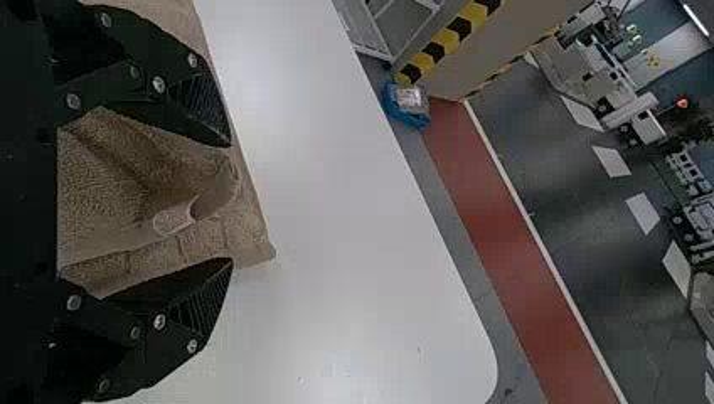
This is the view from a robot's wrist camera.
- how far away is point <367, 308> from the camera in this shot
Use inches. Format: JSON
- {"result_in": 11.9}
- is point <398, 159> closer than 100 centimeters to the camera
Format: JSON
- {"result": true}
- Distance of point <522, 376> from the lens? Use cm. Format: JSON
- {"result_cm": 175.1}
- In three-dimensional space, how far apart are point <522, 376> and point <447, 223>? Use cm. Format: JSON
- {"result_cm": 82.8}
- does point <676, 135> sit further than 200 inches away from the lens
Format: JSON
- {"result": true}
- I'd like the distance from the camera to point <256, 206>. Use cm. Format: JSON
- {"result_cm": 27.0}
